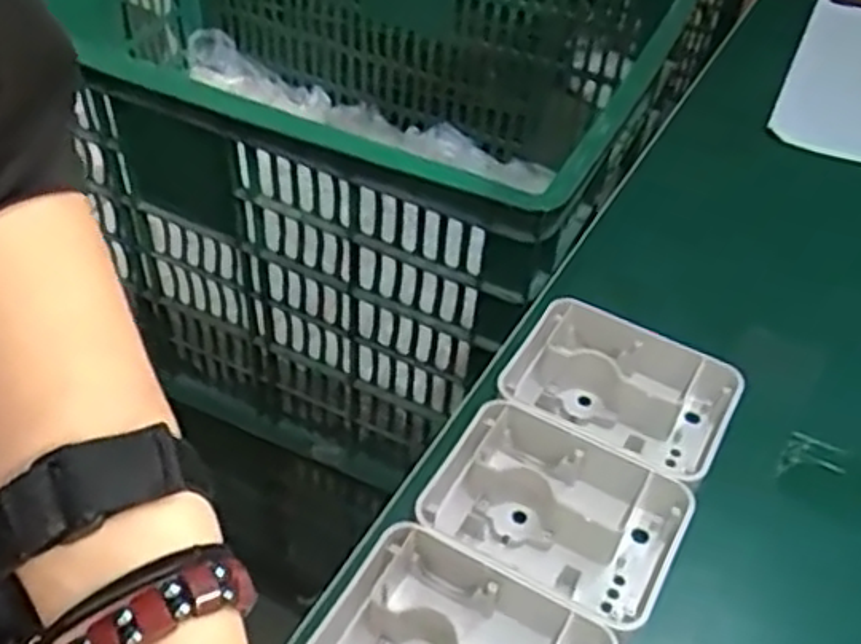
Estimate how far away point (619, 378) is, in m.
0.527
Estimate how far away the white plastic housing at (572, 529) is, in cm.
49.0
